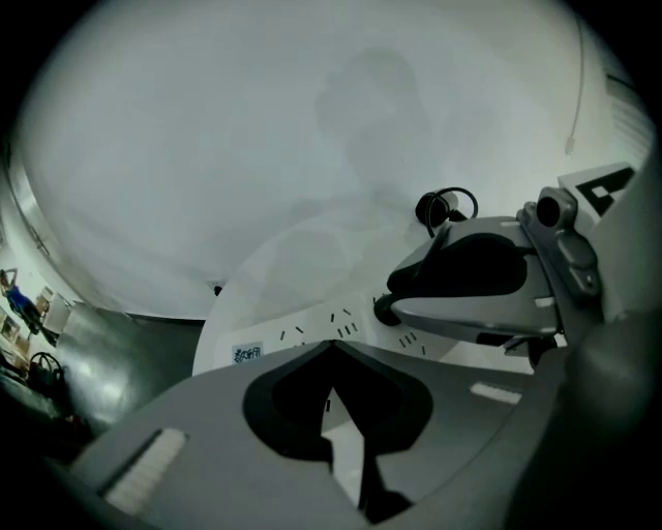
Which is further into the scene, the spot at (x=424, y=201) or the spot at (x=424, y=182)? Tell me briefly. The spot at (x=424, y=182), I'd say.
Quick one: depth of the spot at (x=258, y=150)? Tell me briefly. Estimated at 278 mm.
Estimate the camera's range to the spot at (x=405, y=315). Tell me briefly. Estimated at 82 mm.
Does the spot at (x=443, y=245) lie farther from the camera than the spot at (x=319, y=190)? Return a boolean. false
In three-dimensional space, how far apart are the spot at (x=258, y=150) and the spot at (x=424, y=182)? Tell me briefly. Around 421 mm, point to point.
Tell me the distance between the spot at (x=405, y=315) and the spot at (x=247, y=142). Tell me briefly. ~405 mm
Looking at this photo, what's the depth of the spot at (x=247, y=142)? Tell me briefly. About 261 mm from the camera.
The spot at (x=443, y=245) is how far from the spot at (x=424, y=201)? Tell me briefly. My estimate is 255 mm.
